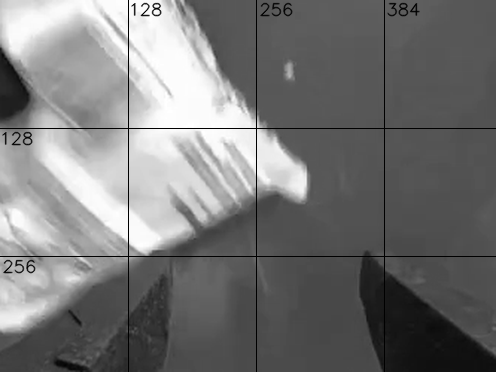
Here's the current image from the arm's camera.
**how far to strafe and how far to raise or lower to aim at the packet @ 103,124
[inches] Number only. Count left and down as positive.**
1.8, -1.1

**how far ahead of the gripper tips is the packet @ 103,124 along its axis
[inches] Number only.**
1.2

